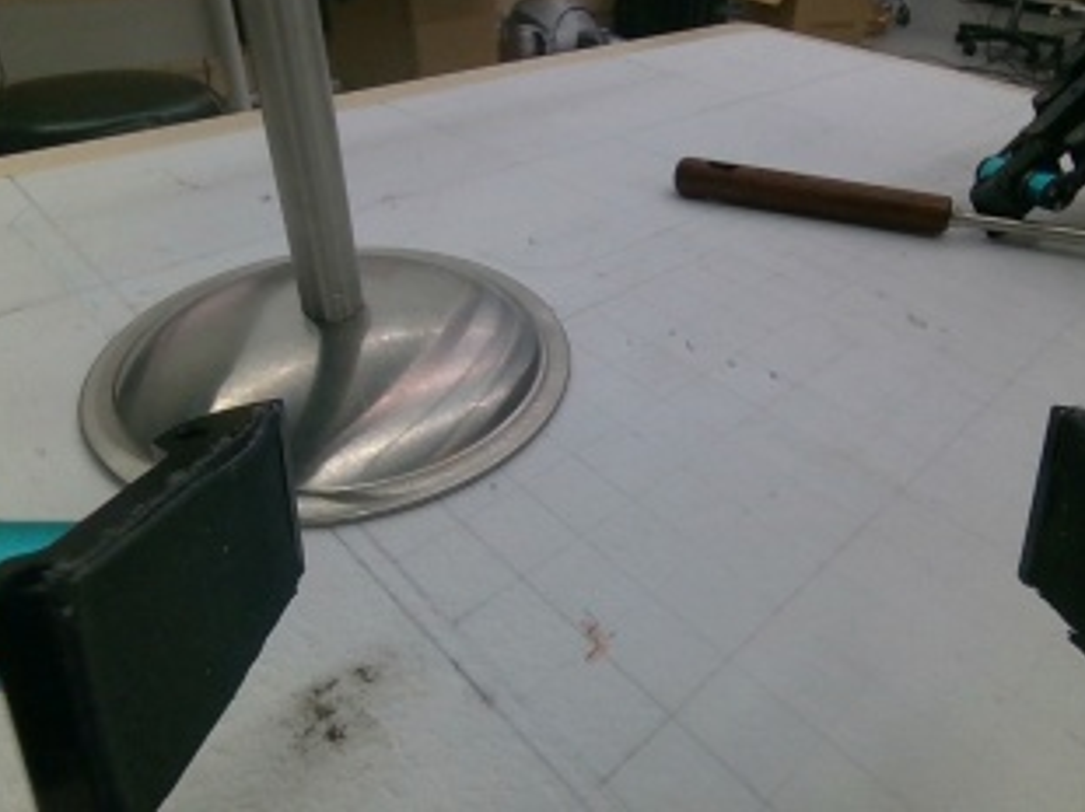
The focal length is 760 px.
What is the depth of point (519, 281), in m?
0.308
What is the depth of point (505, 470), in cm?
21.5
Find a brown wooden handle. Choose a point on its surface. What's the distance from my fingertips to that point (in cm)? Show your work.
Where the fingertips would meet: at (649, 442), depth: about 11.4 cm
Brown wooden handle: at (897, 208), depth: about 36.4 cm
Forward = object depth - fingertip depth = 36.4 - 11.4 = 25.0 cm
Right of the fingertips: about 14.0 cm
Down from the fingertips: about -9.6 cm
Straight-line distance = sqrt(forward^2 + right^2 + down^2) = sqrt(25.0^2 + 14.0^2 + (-9.6)^2) = 30.2 cm
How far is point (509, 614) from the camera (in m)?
0.174
